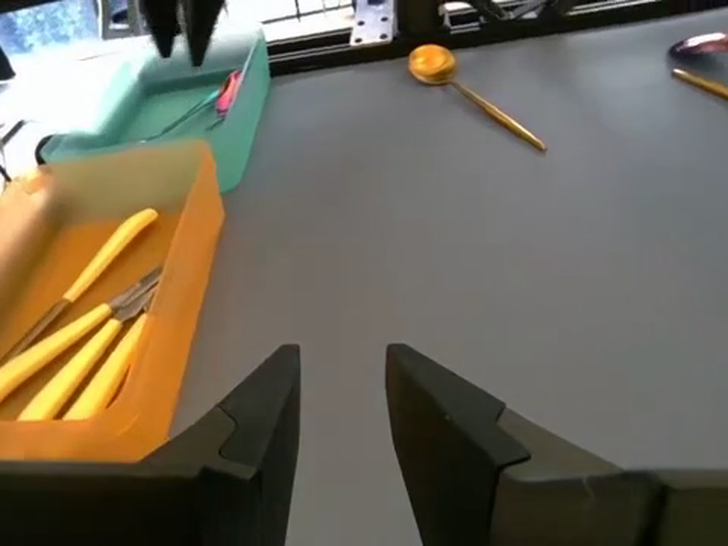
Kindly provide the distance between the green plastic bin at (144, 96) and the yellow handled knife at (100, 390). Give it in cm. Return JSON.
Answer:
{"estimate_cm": 45.6}
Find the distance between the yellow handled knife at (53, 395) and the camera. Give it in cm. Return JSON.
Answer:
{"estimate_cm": 31.9}
